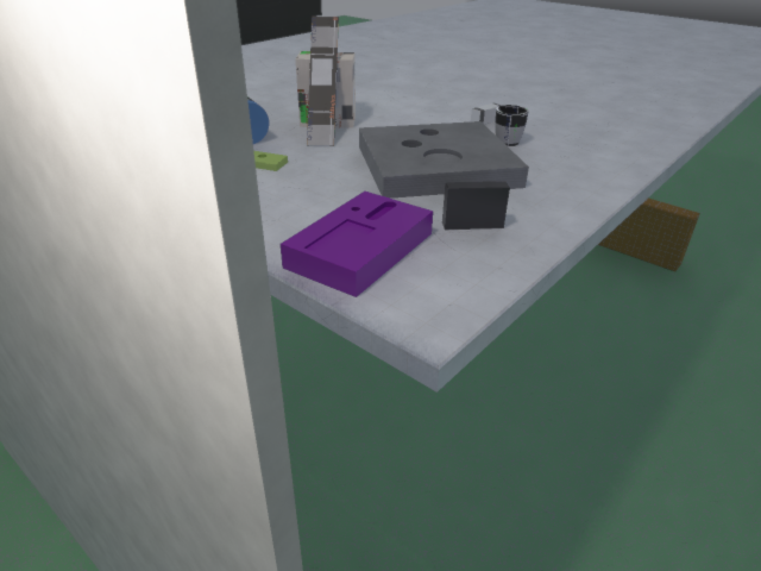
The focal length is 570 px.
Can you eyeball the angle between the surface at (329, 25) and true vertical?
39°.
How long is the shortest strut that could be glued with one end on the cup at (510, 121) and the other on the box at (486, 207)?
248 mm.
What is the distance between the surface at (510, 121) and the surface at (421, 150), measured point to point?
169 mm.
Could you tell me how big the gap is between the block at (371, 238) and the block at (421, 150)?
46 mm.
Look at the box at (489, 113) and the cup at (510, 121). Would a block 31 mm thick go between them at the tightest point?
Yep.
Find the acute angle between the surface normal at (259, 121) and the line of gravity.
90°.
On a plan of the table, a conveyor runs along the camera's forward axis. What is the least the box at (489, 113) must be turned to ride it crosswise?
39°.
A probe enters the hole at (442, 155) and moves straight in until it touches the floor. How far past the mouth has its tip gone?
7 mm.
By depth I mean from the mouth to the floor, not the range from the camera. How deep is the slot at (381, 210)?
7 mm.
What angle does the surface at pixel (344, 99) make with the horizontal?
90°.
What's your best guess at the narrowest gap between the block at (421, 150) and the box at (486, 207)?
76 mm.
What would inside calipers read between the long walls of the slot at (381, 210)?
16 mm.
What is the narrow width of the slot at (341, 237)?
38 mm.
